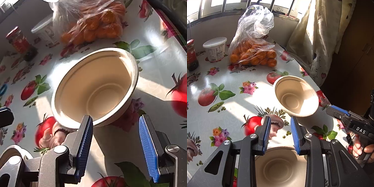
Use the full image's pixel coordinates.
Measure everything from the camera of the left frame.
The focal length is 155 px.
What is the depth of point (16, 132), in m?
0.288
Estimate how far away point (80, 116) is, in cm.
22.0
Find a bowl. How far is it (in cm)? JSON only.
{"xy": [94, 84], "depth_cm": 25.7}
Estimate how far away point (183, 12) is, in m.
0.461
